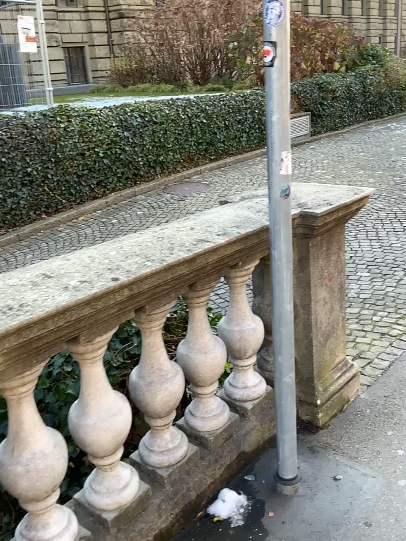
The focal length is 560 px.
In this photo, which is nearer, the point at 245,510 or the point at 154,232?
the point at 154,232

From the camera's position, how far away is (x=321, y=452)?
8.07 feet

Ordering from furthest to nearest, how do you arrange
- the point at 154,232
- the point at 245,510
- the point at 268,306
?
the point at 268,306 > the point at 245,510 > the point at 154,232

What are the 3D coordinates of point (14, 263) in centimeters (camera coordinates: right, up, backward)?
(-54, 2, -163)

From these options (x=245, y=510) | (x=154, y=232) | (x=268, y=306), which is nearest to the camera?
(x=154, y=232)

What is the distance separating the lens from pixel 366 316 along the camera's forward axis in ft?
12.6

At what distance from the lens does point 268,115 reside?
172 cm

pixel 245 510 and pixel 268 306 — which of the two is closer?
pixel 245 510

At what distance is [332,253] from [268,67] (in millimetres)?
1159

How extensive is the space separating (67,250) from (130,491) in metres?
0.83

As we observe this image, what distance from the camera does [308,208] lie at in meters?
2.35

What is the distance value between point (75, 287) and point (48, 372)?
0.85m

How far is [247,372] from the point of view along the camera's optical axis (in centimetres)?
248

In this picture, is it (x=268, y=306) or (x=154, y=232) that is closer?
(x=154, y=232)

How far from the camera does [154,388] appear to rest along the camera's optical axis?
199cm

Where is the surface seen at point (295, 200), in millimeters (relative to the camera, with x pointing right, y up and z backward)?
(397, 302, -2386)

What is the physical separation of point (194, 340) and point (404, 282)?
2771 mm

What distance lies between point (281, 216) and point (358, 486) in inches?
44.4

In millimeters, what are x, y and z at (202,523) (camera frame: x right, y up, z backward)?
(-1, -925, -2105)

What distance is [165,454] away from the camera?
208cm

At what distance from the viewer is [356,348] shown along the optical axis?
11.1 ft

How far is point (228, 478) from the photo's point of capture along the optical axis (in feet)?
7.47

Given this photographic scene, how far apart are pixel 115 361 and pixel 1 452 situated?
1.64 feet
